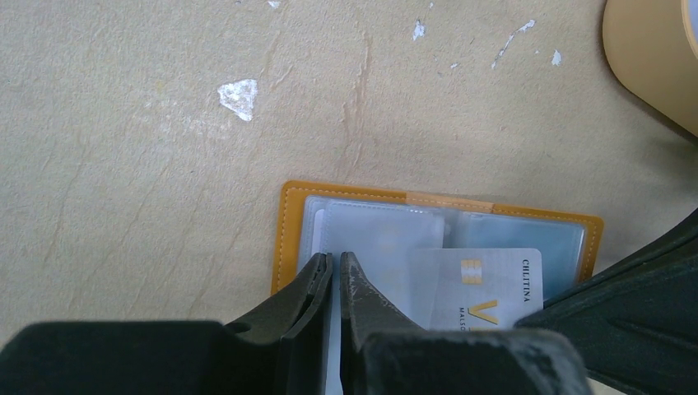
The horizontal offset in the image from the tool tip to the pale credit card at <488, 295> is 6.5 centimeters to the right.
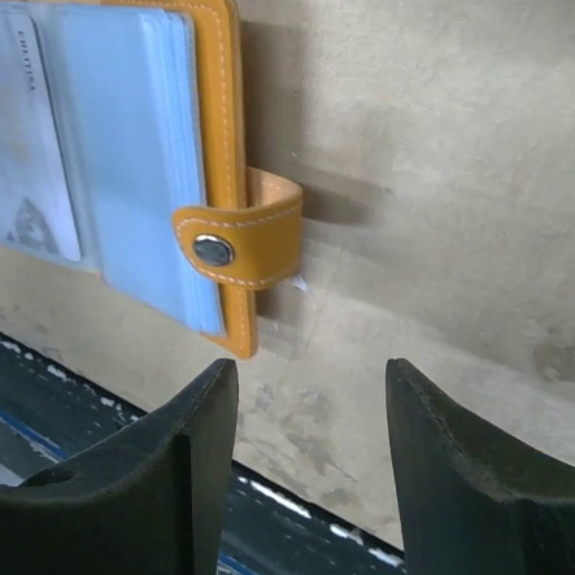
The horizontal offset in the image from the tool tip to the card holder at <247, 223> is 1.5 centimeters to the left.
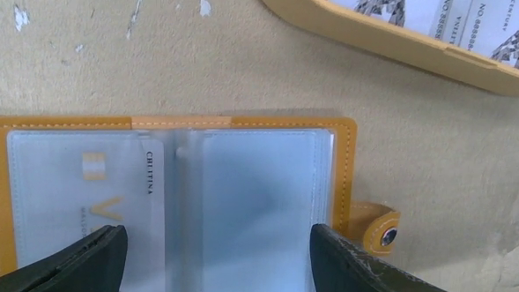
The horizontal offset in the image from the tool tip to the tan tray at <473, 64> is 10.0 centimeters to the right.
